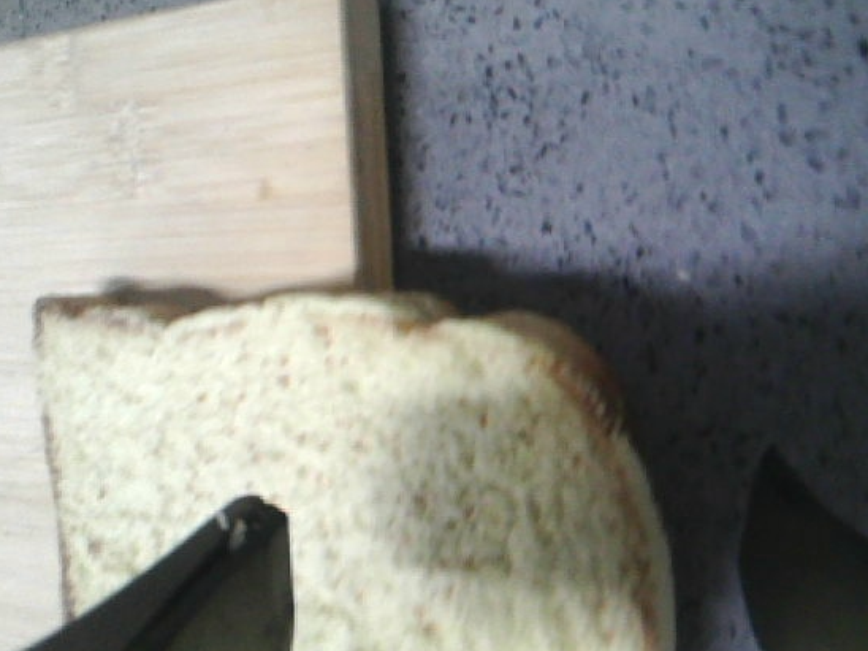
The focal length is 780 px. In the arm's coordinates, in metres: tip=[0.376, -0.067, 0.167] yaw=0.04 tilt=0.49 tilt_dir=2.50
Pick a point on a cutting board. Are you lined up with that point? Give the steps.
Cutting board: pixel (192, 146)
Where the gripper would land: (567, 504)
Error right in the picture ≈ -0.095 m
Error up in the picture ≈ 0.074 m
Picture right, in the arm's axes = (cos(yaw), sin(yaw)) = (cos(0.04), sin(0.04)) = (0.999, 0.040)
Picture up, in the arm's axes = (-sin(yaw), cos(yaw)) = (-0.040, 0.999)
Move = error right * picture right + error up * picture up = -0.095 * (0.999, 0.040) + 0.074 * (-0.040, 0.999) = (-0.098, 0.070) m
Goal = tip + move = (0.376, -0.067) + (-0.098, 0.070) = (0.278, 0.003) m
Distance to move = sqrt((-0.098)^2 + 0.070^2) = 0.120 m
Lined up (within 0.02 m)? 0.120 >= 0.02, so no
